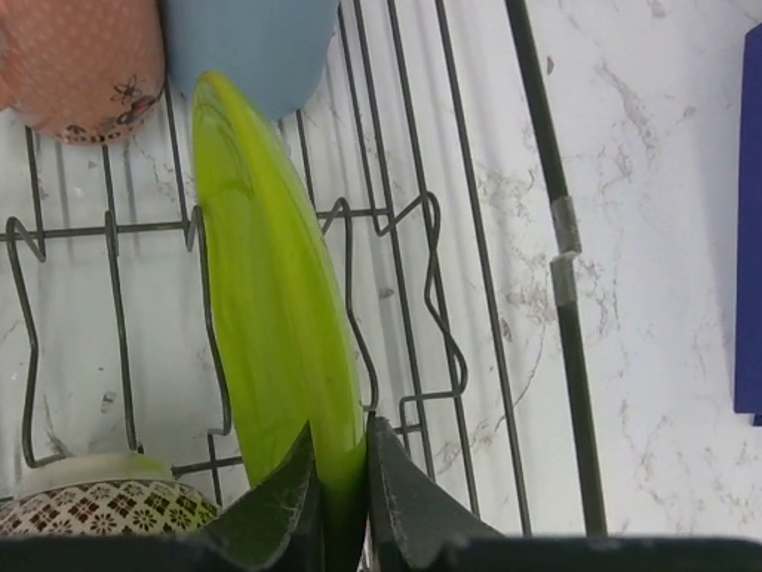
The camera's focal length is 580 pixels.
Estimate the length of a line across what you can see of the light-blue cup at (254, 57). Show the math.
Real size ≈ 6.7 cm
Edges: (168, 57), (325, 57)
Size in the image = 325 − 168 = 157 px
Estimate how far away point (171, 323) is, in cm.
27.8
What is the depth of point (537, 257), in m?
0.34
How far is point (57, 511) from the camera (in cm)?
16.9
